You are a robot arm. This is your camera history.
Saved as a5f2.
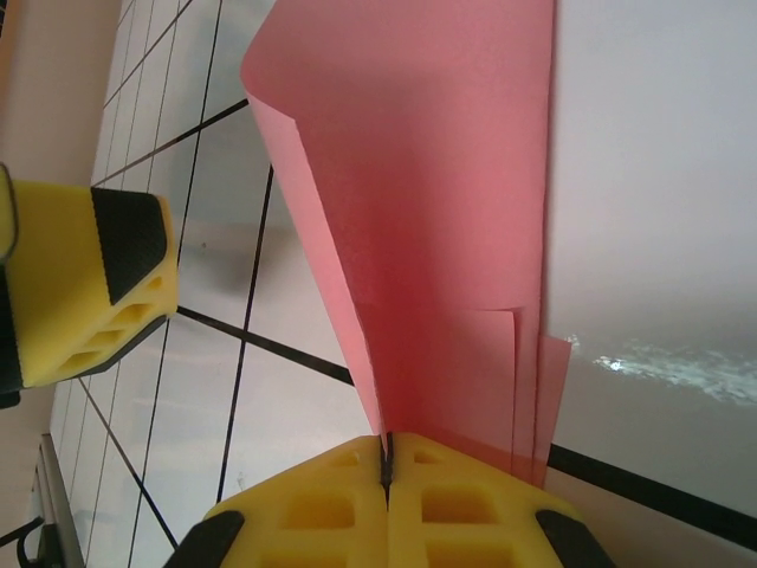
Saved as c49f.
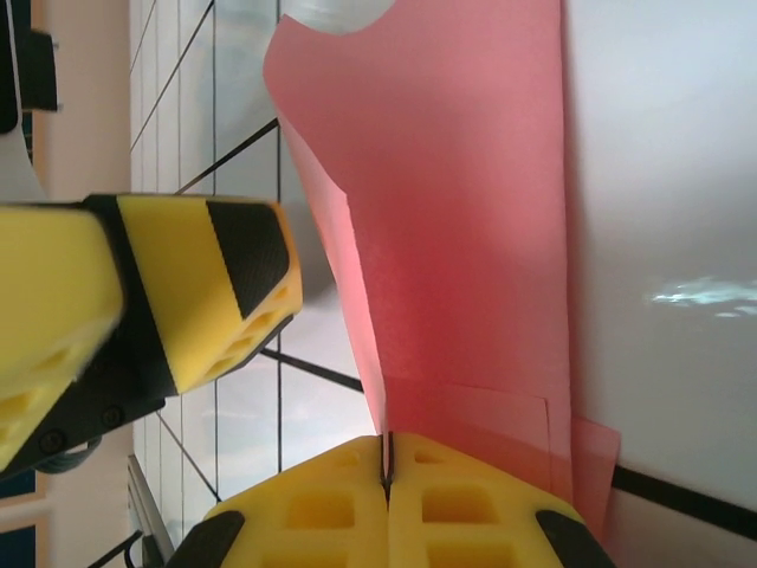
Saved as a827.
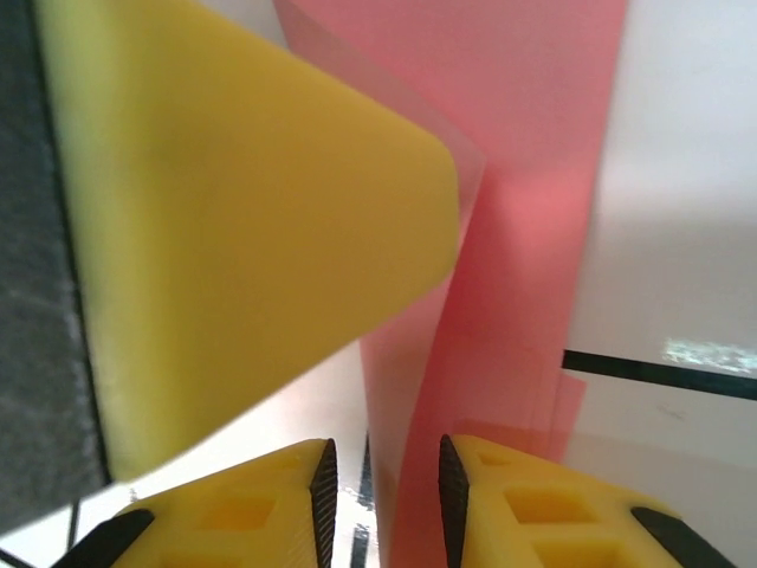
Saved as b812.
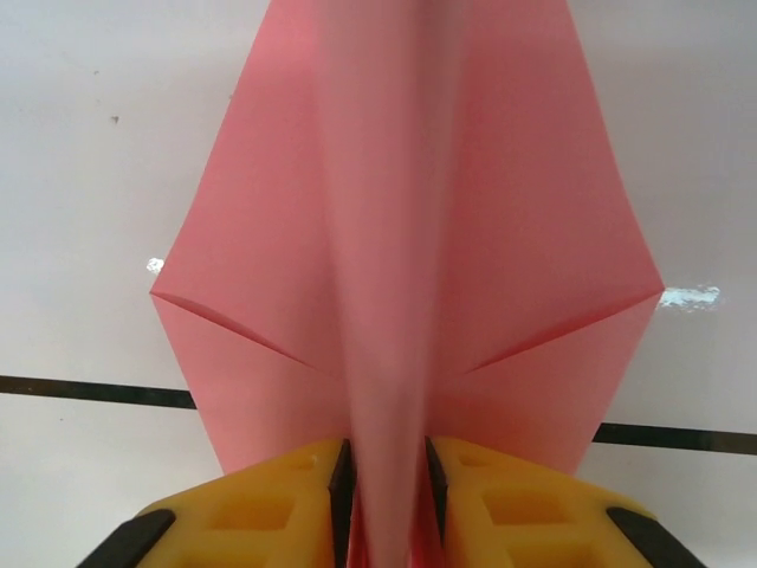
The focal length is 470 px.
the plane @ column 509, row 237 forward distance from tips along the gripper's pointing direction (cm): 1.1
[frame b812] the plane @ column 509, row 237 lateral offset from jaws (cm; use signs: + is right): +2.1
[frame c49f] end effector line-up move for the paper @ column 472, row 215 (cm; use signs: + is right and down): (+1.8, -4.2)
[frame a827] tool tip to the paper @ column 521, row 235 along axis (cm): 2.9
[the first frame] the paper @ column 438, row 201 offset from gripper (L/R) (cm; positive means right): +1.1
